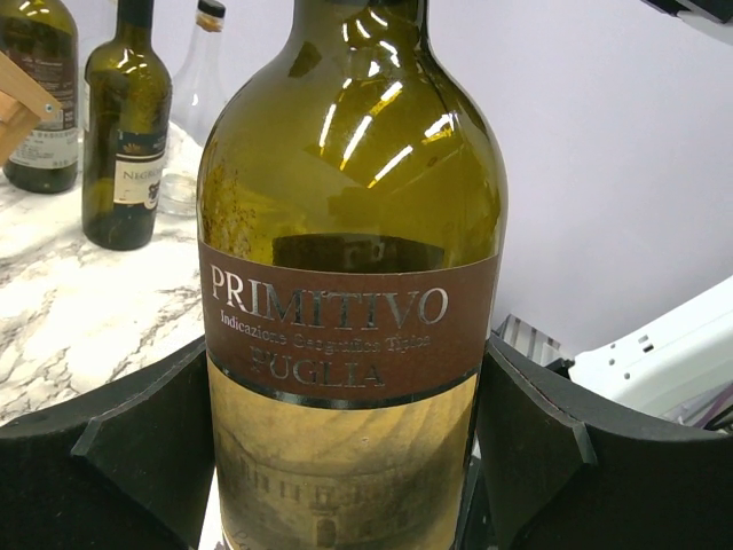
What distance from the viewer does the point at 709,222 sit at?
55.1cm

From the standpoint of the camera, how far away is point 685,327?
1.077 ft

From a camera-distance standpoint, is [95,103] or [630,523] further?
[95,103]

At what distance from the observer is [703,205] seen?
54.5cm

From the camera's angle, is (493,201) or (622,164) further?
(622,164)

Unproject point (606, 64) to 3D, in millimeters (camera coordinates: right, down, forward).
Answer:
(276, -252, 519)

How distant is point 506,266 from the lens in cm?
68.0

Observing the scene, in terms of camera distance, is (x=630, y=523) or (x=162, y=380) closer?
(x=630, y=523)

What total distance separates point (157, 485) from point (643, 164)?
0.625m

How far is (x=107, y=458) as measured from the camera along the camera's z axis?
2.90 inches

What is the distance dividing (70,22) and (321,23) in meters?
0.516

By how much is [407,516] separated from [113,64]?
0.446m

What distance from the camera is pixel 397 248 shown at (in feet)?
0.271

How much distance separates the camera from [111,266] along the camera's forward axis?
19.07 inches

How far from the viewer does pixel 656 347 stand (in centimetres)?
33.7

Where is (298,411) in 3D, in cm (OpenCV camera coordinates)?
(-1.5, 2.6, 9.0)

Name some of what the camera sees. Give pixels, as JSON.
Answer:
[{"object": "glass", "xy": [349, 322]}]
